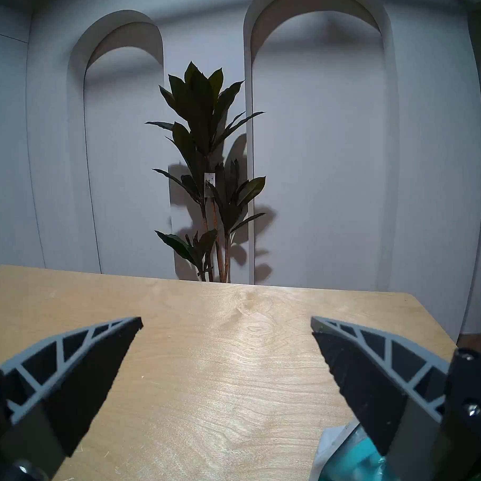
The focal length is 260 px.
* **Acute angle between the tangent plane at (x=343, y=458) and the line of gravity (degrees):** 54
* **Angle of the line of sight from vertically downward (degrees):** 78
